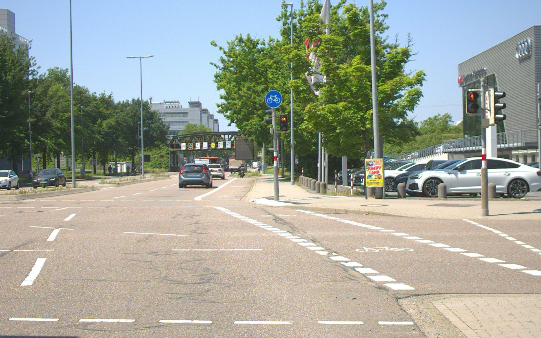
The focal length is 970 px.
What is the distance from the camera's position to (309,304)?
960 cm

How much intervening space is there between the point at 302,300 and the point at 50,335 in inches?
112

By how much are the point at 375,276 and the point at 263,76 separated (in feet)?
184

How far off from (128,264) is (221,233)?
541 cm

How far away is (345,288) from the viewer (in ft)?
35.5

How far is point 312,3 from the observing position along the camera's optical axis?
65.9 m

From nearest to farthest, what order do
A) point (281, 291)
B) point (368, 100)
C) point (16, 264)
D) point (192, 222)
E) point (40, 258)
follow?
point (281, 291) < point (16, 264) < point (40, 258) < point (192, 222) < point (368, 100)

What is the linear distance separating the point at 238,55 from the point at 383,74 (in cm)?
3611

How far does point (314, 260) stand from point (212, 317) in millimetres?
4835

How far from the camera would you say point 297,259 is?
1374 centimetres

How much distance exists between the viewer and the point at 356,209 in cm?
2569

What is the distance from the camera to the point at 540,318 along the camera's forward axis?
8800 mm

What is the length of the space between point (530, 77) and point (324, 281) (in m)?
71.5

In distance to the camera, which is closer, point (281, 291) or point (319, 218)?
point (281, 291)

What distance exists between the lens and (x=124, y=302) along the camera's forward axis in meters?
9.86

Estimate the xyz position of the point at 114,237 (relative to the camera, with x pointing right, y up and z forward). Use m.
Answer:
(-2.81, -1.30, 17.54)

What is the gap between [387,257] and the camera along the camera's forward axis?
543 inches

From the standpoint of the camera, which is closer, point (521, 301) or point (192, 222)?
point (521, 301)

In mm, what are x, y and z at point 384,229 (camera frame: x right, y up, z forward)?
(2238, -1236, 18619)

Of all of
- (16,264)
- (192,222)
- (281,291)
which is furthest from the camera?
(192,222)

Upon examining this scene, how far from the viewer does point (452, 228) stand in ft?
63.2

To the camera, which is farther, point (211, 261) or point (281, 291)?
point (211, 261)

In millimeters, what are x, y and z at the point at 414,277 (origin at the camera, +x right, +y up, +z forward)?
(1775, -1346, 11728)
